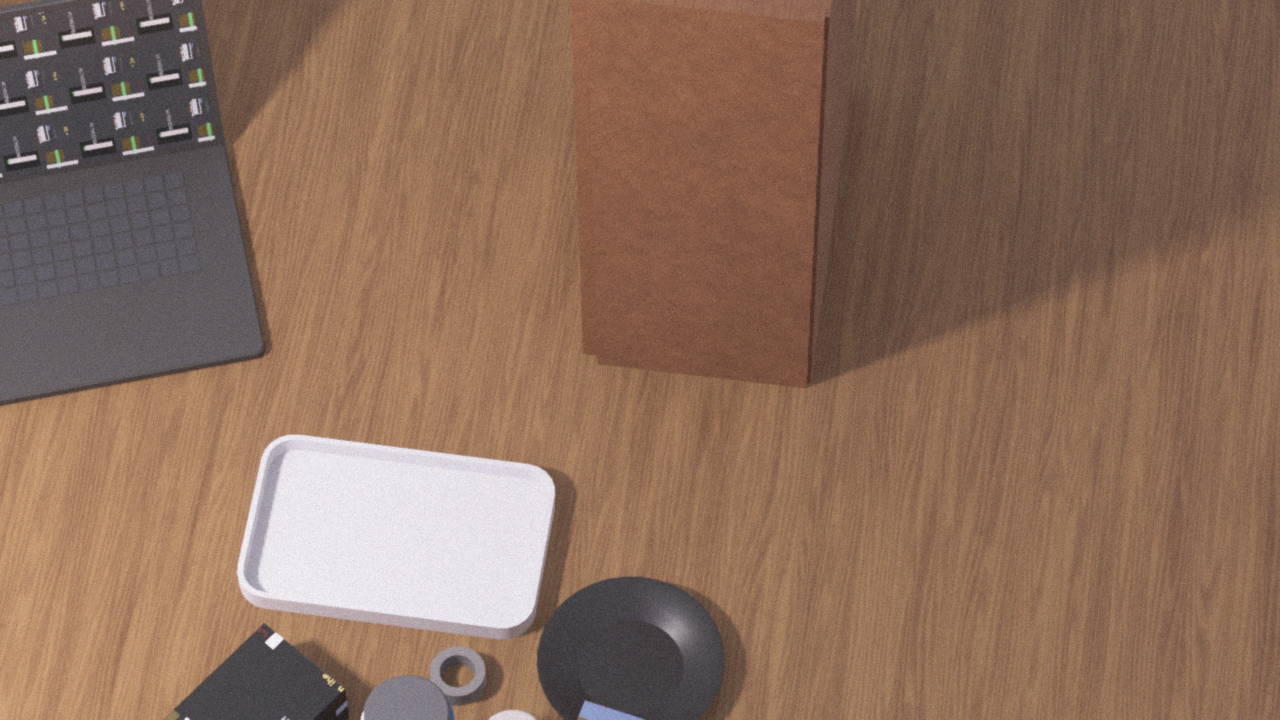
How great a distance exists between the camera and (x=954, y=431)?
4122 millimetres

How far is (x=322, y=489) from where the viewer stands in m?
4.09

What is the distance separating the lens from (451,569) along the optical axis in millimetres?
4048

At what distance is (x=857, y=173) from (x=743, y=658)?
52.5 centimetres

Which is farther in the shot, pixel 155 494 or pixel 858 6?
pixel 858 6

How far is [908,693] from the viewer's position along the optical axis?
398.5 centimetres

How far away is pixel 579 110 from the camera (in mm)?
3817

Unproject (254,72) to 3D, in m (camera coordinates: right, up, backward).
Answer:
(-0.369, 0.275, -4.330)

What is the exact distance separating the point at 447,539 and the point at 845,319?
43.1 cm

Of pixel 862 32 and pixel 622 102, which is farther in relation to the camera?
pixel 862 32

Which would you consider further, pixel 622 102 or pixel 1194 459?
pixel 1194 459

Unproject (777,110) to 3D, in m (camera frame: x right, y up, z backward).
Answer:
(0.115, 0.208, -3.763)

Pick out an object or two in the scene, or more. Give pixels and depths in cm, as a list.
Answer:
- plate [631,651]: 400.4 cm

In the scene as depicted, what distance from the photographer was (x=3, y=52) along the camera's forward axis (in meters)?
4.13

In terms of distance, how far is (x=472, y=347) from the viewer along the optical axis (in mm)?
4171

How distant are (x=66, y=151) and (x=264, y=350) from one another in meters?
0.28

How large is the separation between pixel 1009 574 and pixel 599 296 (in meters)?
0.44

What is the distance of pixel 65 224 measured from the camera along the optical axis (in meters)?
4.23
